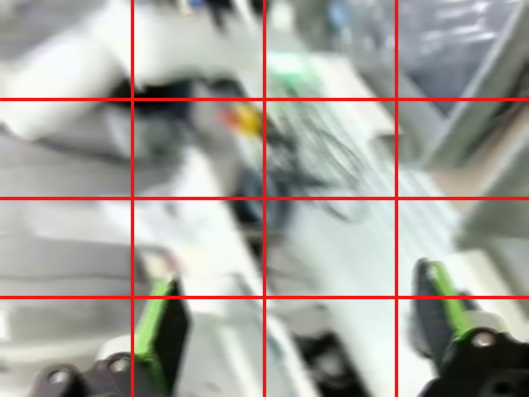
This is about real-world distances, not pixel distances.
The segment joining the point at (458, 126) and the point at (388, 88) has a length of 167 millimetres.
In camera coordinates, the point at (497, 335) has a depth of 97 millimetres.
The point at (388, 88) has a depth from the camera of 484 millimetres.
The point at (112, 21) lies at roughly 696 millimetres from the camera.
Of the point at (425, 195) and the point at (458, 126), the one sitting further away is the point at (425, 195).
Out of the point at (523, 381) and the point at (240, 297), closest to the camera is the point at (523, 381).
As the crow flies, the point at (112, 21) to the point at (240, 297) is 627 millimetres.
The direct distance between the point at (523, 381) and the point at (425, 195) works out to 589 millimetres.
